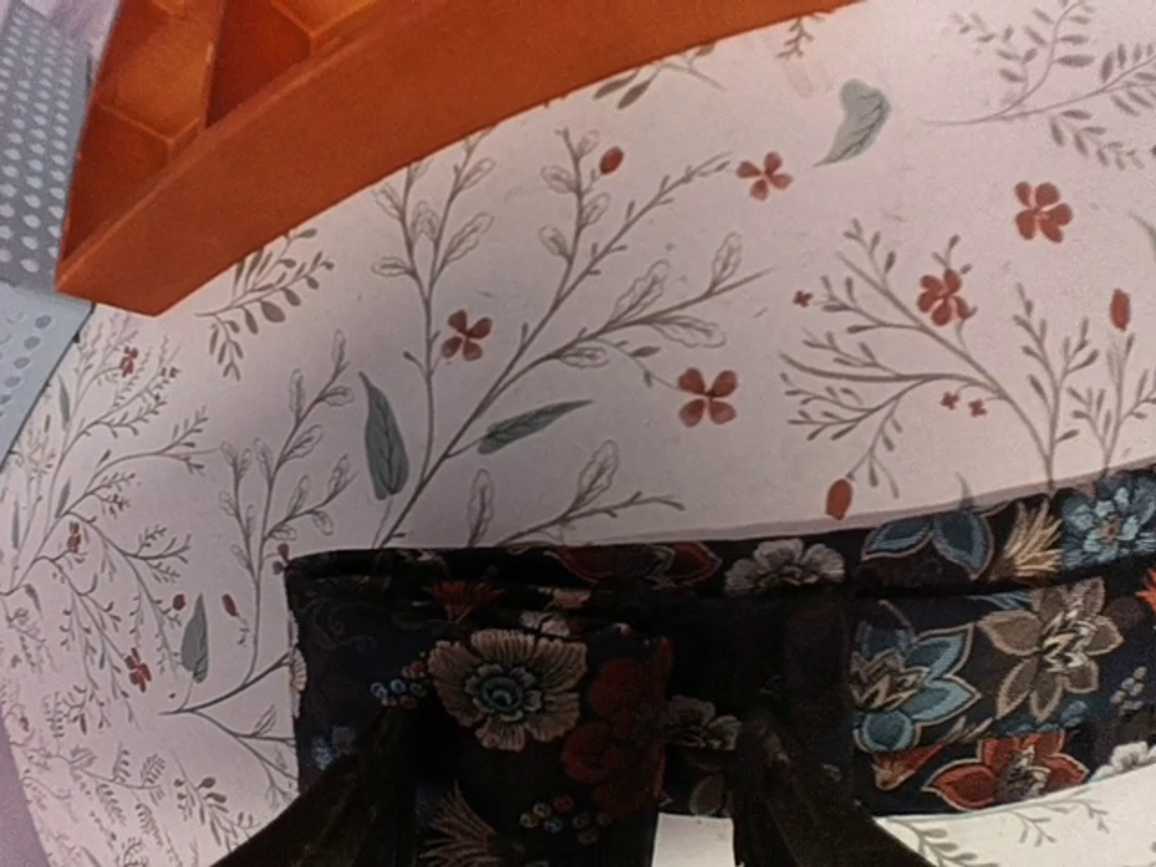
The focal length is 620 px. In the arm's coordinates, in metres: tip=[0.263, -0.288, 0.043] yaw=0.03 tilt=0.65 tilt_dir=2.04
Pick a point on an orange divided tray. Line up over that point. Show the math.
Orange divided tray: at (242, 116)
Going straight down, the gripper lands at: (574, 736)
Error right in the picture ≈ -0.084 m
Error up in the picture ≈ 0.133 m
Picture right, in the arm's axes = (cos(yaw), sin(yaw)) = (cos(0.03), sin(0.03)) = (1.000, 0.030)
Picture up, in the arm's axes = (-sin(yaw), cos(yaw)) = (-0.030, 1.000)
Move = error right * picture right + error up * picture up = -0.084 * (1.000, 0.030) + 0.133 * (-0.030, 1.000) = (-0.088, 0.130) m
Goal = tip + move = (0.263, -0.288) + (-0.088, 0.130) = (0.175, -0.158) m
Distance to move = sqrt((-0.088)^2 + 0.130^2) = 0.157 m
Lined up to begin with (within 0.02 m)? 0.157 >= 0.02, so no
